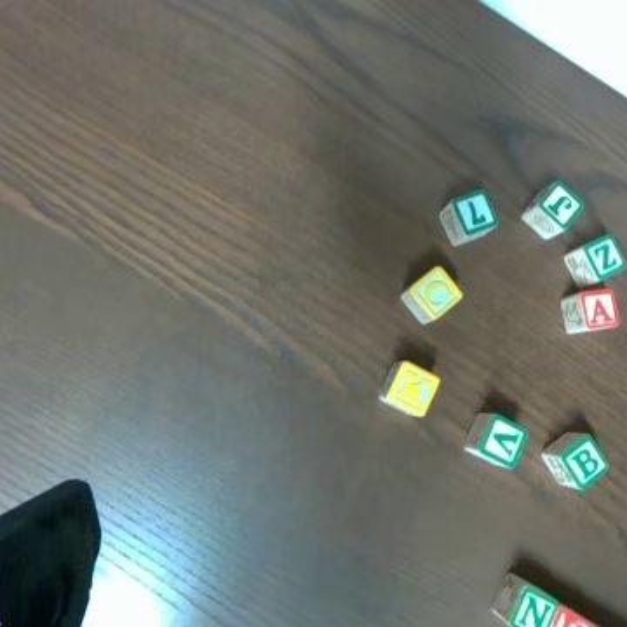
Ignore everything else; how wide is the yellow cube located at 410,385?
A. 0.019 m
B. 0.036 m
B. 0.036 m

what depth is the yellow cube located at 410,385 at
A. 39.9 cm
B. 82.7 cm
A. 39.9 cm

